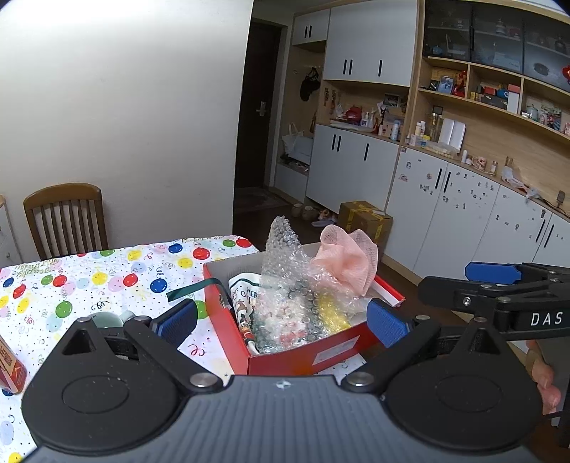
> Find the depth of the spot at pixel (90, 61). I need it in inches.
Somewhere near 28.7 in.
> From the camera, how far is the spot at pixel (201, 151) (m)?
It's about 1.251 m away.
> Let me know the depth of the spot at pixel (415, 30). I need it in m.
Maybe 1.338 m.
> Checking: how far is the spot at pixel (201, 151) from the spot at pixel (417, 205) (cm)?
Roughly 148.1 cm in a straight line.
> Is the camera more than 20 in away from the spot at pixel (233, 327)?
no
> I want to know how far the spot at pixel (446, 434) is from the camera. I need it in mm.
About 34 mm.
